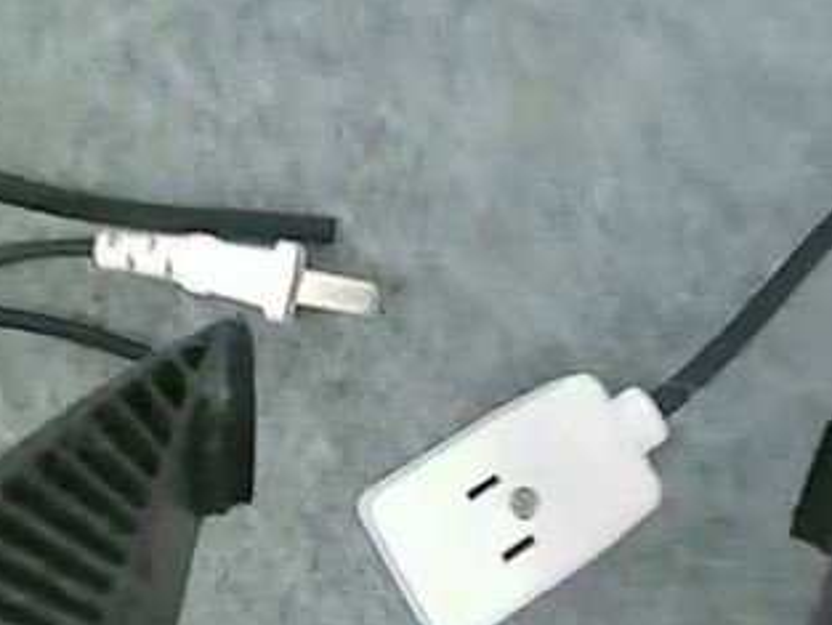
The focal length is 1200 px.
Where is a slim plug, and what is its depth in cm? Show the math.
Location: (229, 275)
Opposite edges: (105, 269), (376, 287)
Size in pixels = √((376 - 105)² + (287 - 269)²) = 272 px
True size ≈ 5.4 cm
Distance = focal length × true size / size in pixels = 1200 × 5.4 / 272 = 23.8 cm
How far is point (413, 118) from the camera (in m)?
0.249
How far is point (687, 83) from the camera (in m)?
0.260
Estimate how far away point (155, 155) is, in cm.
23.9
